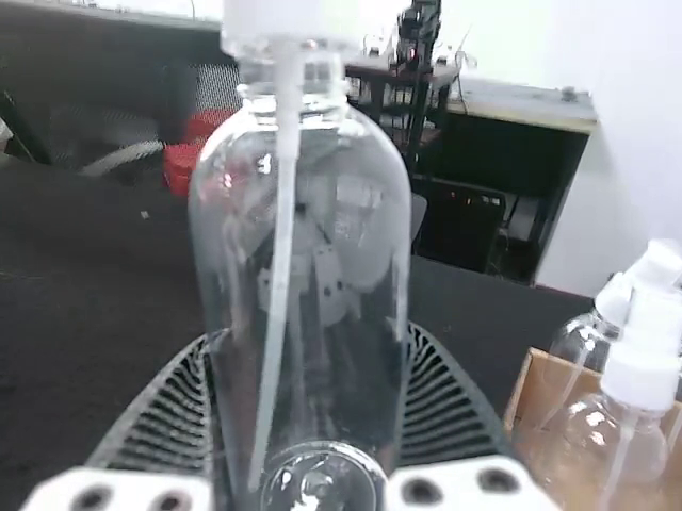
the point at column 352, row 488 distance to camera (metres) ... 0.11
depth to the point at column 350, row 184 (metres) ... 0.10
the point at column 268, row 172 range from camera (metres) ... 0.09
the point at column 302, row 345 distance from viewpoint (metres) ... 0.10
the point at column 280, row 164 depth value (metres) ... 0.09
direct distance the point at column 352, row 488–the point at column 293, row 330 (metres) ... 0.04
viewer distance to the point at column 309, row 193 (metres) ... 0.09
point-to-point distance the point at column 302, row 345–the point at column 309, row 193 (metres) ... 0.03
